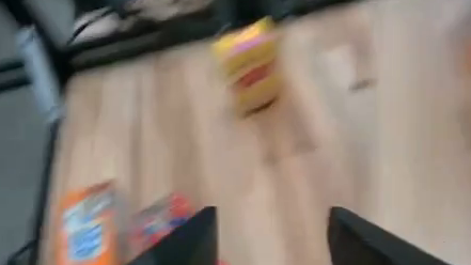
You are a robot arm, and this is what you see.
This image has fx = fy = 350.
Relative to the jaws, the side-to-side position of the orange box near <87, 261> is 0.191 m left.
Only counting the approach direction, the orange box near <87, 261> is forward of the fingertip plane by 0.238 m.
